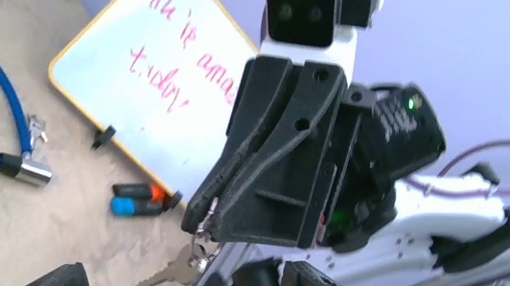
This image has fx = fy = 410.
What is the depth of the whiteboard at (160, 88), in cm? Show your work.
Actual size: about 27.5 cm
Edges: (113, 137), (230, 17)
Size in the image = sqrt((230 - 113)^2 + (137 - 17)^2) = 168 px
Distance from the camera = focal length * actual size / size in the image = 410 * 27.5 / 168 = 67.1 cm
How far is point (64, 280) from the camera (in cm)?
12.4
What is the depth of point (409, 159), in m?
0.292
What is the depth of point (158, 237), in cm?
64.9
